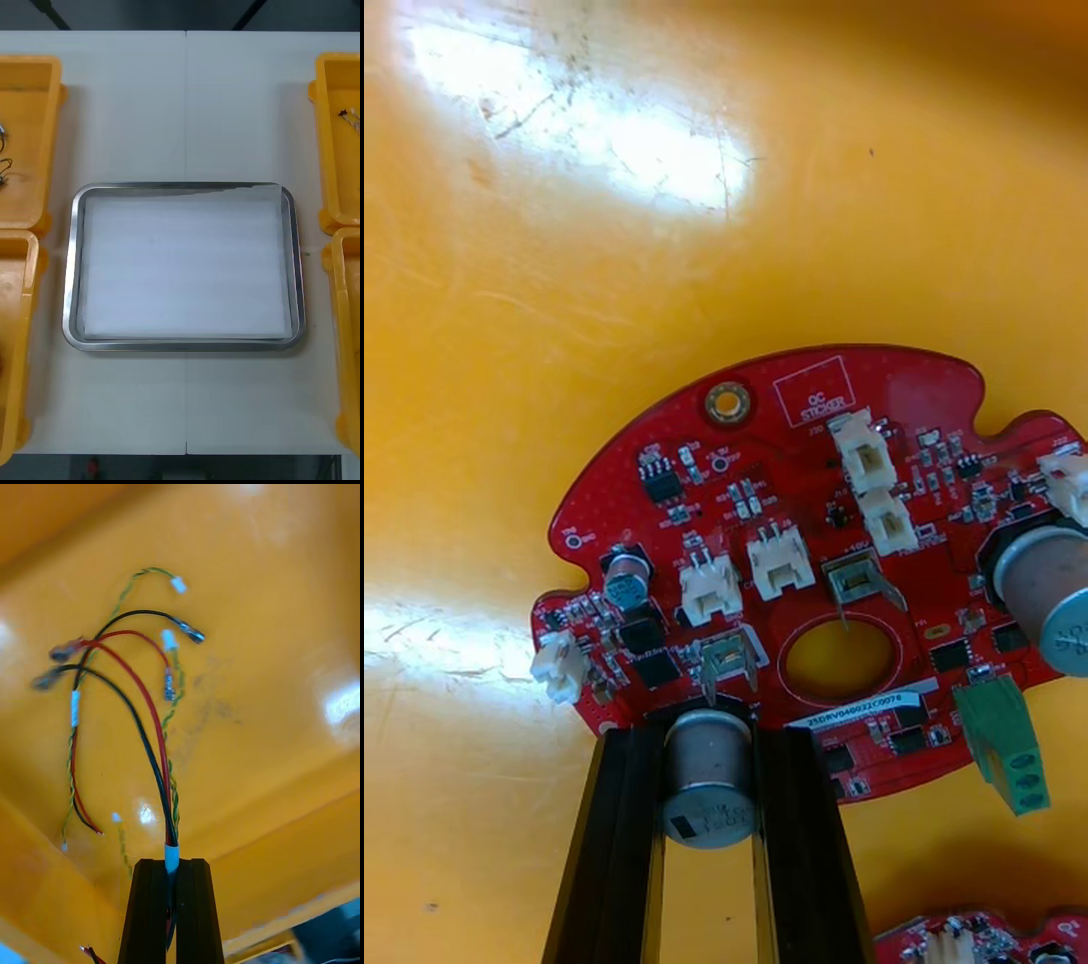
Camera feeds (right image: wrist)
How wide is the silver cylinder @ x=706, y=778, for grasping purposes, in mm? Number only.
14

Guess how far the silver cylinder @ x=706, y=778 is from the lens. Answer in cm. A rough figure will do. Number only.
9

